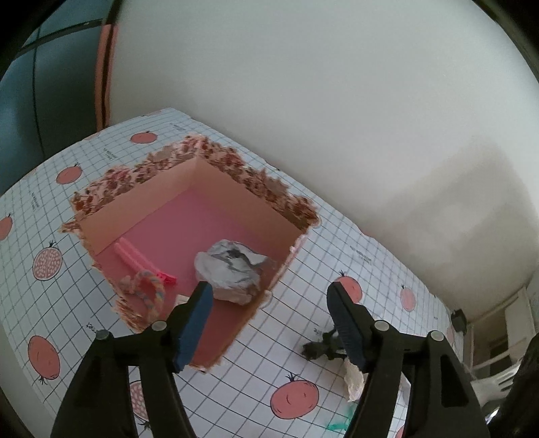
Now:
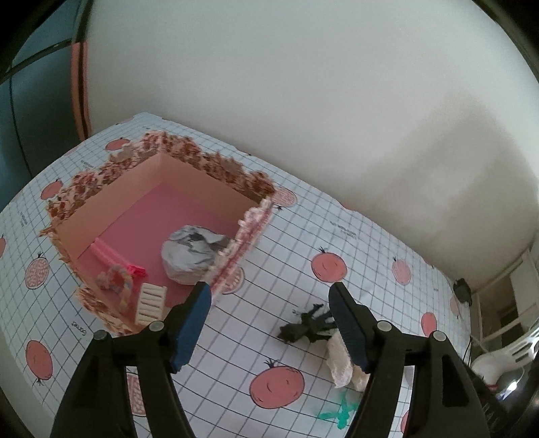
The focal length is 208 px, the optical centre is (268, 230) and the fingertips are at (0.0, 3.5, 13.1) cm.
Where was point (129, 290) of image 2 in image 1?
[161, 300]
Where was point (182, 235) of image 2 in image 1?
[220, 250]
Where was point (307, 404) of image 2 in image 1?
[319, 415]
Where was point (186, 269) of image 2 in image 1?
[225, 286]
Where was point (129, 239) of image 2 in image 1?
[157, 243]
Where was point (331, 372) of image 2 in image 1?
[348, 388]
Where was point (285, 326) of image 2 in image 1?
[308, 344]
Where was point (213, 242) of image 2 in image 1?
[256, 263]
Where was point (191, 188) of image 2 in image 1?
[225, 199]
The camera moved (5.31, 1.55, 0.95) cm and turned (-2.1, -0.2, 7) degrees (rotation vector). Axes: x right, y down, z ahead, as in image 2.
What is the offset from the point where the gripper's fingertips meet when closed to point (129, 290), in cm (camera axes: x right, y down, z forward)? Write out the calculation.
Same point in image 1: (161, 300)
Lens distortion: too large to triangulate
Depth by eye ≈ 19.4 cm
Right of the camera ≈ -16.1 cm
Down from the camera ≈ 7.0 cm
Offset = (right, down, depth) - fingertips = (-16.1, 7.0, 19.4) - (0.0, 3.5, 13.1) = (-16.1, 3.5, 6.3) cm
Between the fingers? no
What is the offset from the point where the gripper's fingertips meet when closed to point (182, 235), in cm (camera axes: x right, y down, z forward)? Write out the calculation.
Same point in image 1: (220, 250)
Lens distortion: too large to triangulate
Depth by eye ≈ 24.6 cm
Right of the camera ≈ -10.8 cm
Down from the camera ≈ 0.6 cm
Offset = (right, down, depth) - fingertips = (-10.8, 0.6, 24.6) - (0.0, 3.5, 13.1) = (-10.8, -2.9, 11.5) cm
Between the fingers? no
